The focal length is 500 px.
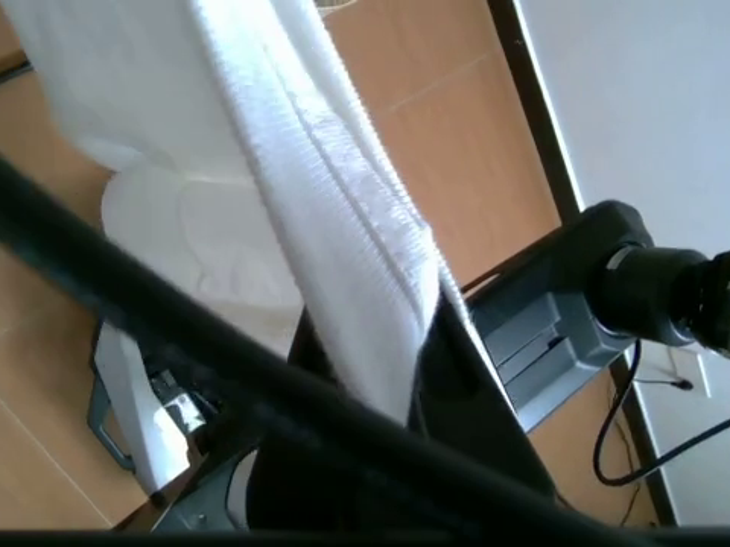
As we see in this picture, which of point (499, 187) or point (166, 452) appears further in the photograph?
point (499, 187)

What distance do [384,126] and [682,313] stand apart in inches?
43.81

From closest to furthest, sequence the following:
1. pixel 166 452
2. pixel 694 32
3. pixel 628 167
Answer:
pixel 166 452, pixel 694 32, pixel 628 167

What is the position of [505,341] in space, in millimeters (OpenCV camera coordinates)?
(119, 58, 437)

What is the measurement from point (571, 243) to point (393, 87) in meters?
1.083

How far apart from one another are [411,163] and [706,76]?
0.736m

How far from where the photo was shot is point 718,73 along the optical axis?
1230 millimetres

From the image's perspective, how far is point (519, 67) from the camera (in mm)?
1591

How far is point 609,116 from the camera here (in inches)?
58.45

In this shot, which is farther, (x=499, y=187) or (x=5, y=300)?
(x=499, y=187)

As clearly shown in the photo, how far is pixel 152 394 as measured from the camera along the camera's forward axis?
3.221 ft

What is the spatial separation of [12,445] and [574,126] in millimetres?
1754

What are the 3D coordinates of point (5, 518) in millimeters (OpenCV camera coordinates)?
(-821, 561, 1069)

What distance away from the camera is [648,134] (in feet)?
4.692

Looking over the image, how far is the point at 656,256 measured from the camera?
44.1 centimetres

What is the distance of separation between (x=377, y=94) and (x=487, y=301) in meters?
1.106

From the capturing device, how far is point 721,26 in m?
1.170

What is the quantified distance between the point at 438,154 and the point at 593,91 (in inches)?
18.45

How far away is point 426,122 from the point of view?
1486mm

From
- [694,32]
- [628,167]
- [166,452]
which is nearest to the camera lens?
[166,452]

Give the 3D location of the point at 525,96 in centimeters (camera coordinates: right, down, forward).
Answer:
(50.7, -56.7, 163.5)

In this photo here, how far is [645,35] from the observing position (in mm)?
1287

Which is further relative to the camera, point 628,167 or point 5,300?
point 628,167
